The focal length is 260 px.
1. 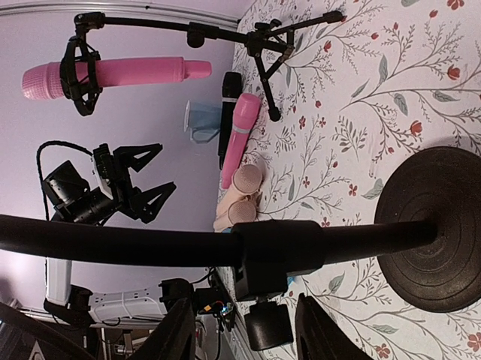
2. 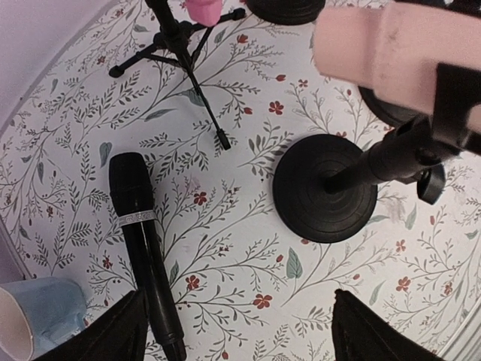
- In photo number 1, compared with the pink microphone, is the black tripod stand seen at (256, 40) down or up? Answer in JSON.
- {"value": "up"}
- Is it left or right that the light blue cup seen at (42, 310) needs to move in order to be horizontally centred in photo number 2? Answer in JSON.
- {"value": "right"}
